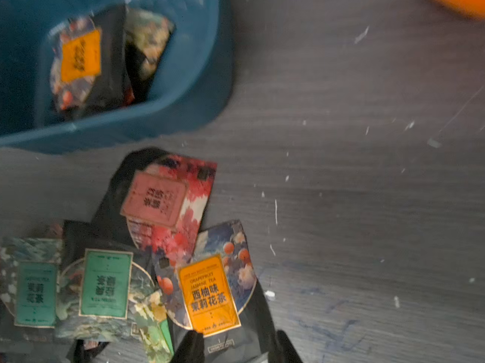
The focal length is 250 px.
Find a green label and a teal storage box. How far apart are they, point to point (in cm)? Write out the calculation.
Green label: at (107, 266), depth ≈ 20.2 cm
Teal storage box: at (20, 5), depth ≈ 24.3 cm
Offset in the image plane ≈ 25.0 cm
Depth offset = 24.3 − 20.2 = 4.1 cm
Total distance = √(offset in the image plane² + depth offset²) = √(25.0² + 4.1²) = 25.3 cm
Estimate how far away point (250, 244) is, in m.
0.195
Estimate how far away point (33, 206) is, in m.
0.268
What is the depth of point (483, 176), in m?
0.155
